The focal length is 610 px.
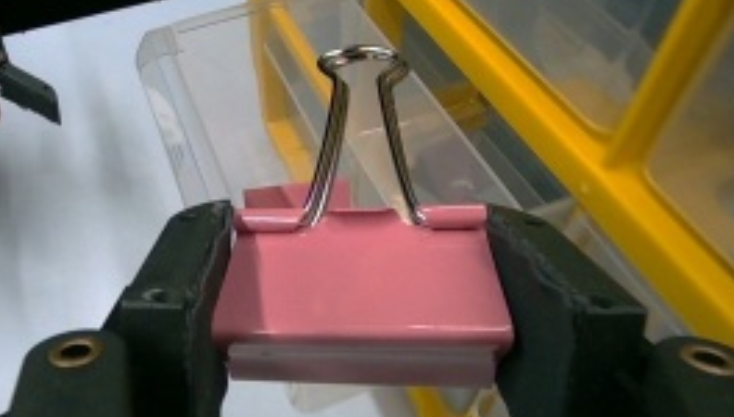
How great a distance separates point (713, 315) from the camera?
128 mm

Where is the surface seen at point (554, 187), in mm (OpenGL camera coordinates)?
(48, 6, -165)

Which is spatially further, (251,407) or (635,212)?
(251,407)

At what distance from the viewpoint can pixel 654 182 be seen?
139 mm

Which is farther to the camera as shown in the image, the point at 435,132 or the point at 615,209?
the point at 435,132

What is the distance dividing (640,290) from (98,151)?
1.291 feet

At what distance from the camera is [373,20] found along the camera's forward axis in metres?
0.235

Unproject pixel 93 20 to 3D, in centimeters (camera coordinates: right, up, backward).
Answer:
(-25.2, 17.3, -52.8)

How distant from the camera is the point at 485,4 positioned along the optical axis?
0.563 feet

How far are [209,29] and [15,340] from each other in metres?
0.243

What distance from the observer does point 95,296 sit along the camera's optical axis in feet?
1.167

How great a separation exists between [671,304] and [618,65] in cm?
5.2

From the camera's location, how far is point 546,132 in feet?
0.516

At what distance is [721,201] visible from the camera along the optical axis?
0.415 ft

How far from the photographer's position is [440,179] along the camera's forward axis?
194mm

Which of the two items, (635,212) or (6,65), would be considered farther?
(6,65)

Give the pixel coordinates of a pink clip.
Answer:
[362,293]

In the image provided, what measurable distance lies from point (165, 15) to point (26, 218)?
0.242 m
